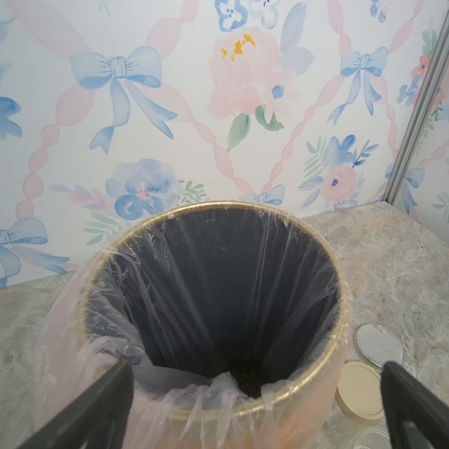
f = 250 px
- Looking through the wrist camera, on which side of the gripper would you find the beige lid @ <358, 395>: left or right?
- right
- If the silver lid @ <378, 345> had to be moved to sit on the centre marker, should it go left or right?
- left
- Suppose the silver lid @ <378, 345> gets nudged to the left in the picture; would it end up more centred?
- yes
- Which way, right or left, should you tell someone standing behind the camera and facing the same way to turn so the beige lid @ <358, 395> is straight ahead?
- right
